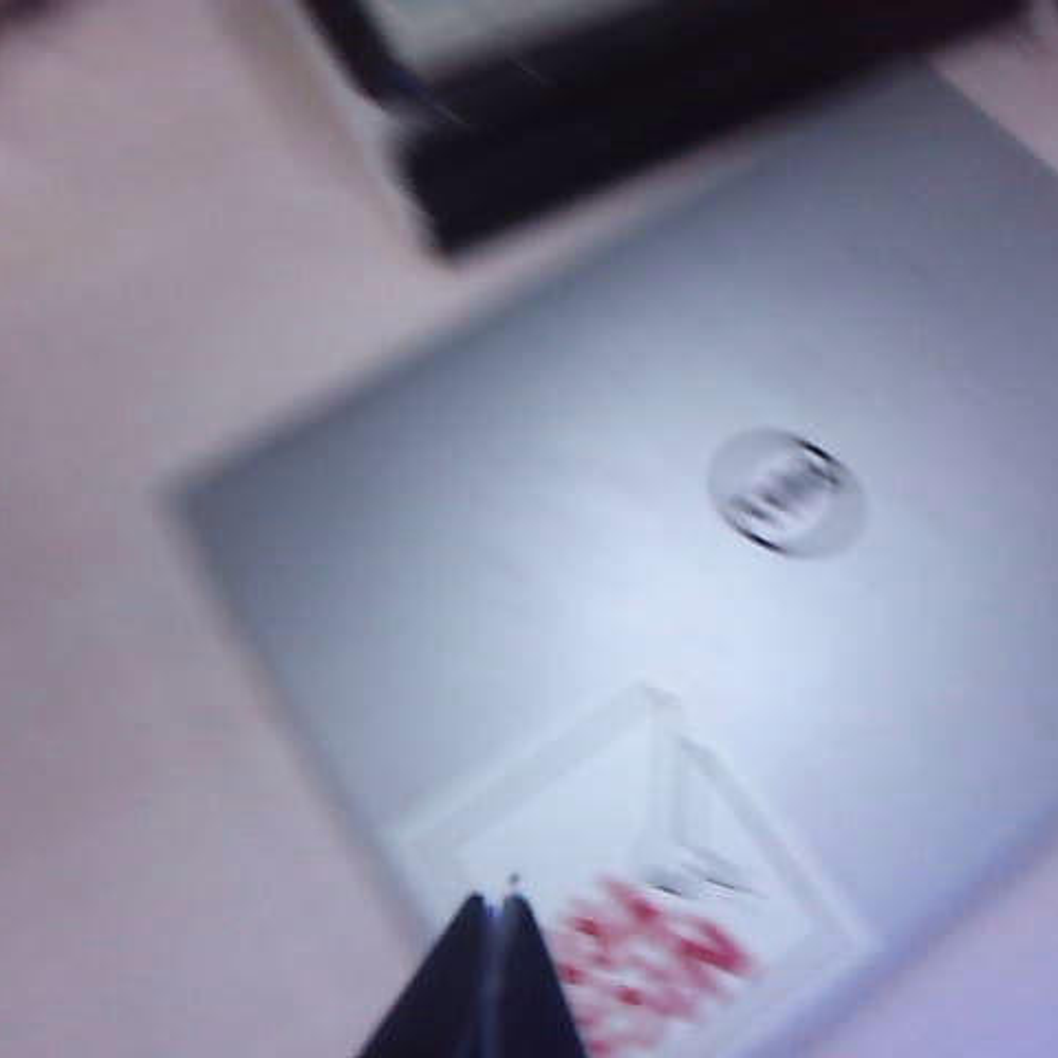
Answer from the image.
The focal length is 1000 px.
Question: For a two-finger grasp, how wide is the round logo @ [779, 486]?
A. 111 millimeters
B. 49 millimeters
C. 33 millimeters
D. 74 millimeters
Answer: B

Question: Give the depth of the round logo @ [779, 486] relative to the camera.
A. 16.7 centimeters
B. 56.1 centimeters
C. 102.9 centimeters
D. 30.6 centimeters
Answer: D

